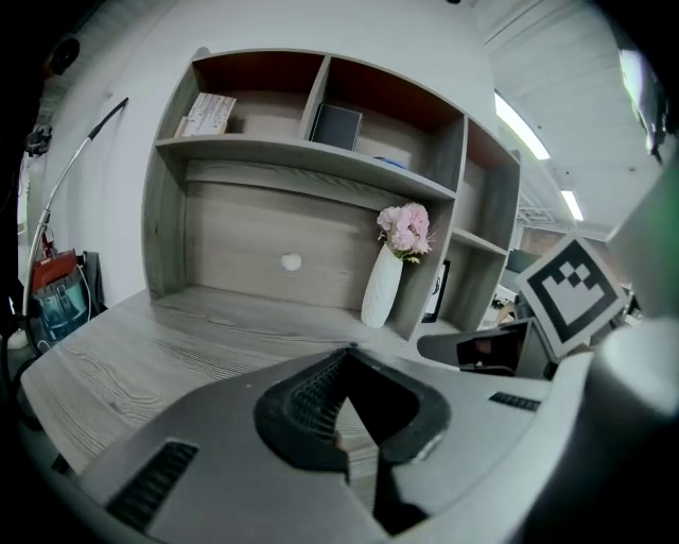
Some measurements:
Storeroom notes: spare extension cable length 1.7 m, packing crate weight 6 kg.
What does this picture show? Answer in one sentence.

It shows a wide-angle view past a gripper towards a wooden desk with shelves and a vase of flowers.

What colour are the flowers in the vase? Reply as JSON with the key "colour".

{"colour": "pink"}

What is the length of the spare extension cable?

The spare extension cable is 1.7 m long.

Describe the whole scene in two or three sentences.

A robot gripper is held in front of a grey wood-grain desk with a shelf unit on top, set against a pale wall. A tall vase of flowers stands on the desk, and a few items sit on the upper shelves. A machine with a hose is on the left, and a square black-and-white marker is on the right.

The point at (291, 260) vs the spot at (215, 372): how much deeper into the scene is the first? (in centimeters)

Looks like 21.9 centimetres.

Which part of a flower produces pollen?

The anther, part of the stamen

